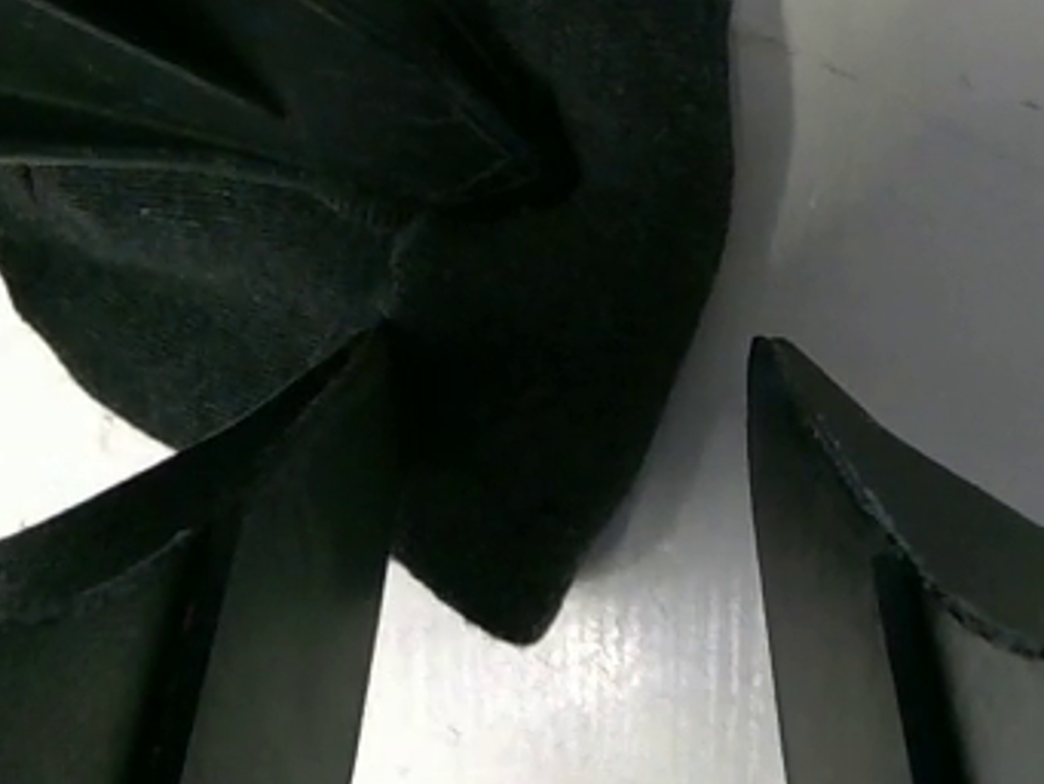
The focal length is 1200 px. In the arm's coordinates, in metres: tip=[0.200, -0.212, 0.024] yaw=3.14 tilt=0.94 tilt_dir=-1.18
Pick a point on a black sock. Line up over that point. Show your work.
Black sock: pixel (601, 179)
Going straight down, the gripper lands at: (575, 358)
Error right in the picture ≈ 0.006 m
Error up in the picture ≈ 0.022 m
Picture right, in the arm's axes = (cos(yaw), sin(yaw)) = (cos(3.14), sin(3.14)) = (-1.000, 0.002)
Picture up, in the arm's axes = (-sin(yaw), cos(yaw)) = (-0.002, -1.000)
Move = error right × picture right + error up × picture up = 0.006 × (-1.000, 0.002) + 0.022 × (-0.002, -1.000) = (-0.006, -0.022) m
New position = tip + move = (0.200, -0.212) + (-0.006, -0.022) = (0.194, -0.234) m
Distance to move = √((-0.006)² + (-0.022)²) = 0.023 m
Already lined up (within 0.02 m)? 0.023 ≥ 0.02, so no
